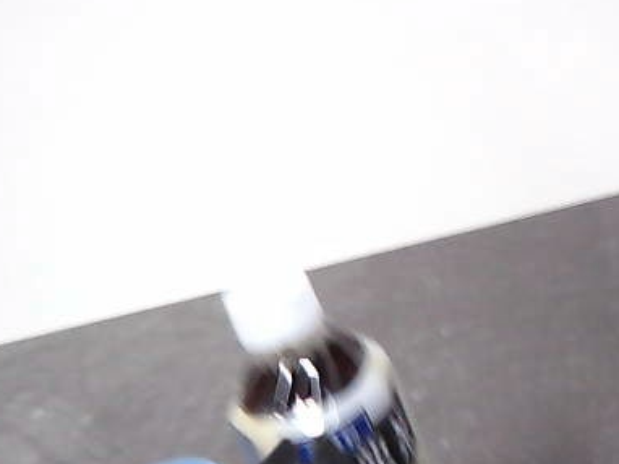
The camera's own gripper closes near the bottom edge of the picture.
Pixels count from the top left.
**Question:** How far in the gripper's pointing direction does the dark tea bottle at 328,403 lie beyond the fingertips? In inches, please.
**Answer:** 4 inches

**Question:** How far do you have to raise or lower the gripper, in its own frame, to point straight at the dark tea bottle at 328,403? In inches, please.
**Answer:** down by 2 inches

